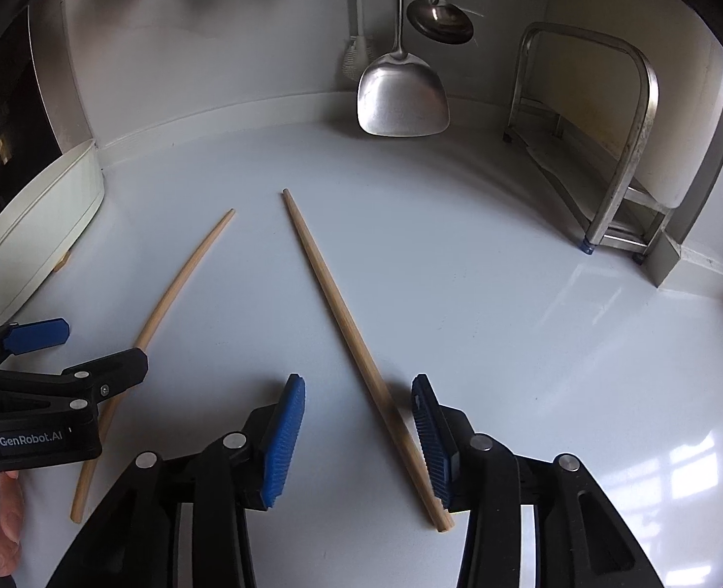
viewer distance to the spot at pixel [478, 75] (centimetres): 28
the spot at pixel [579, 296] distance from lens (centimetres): 16
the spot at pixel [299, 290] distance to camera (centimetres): 16
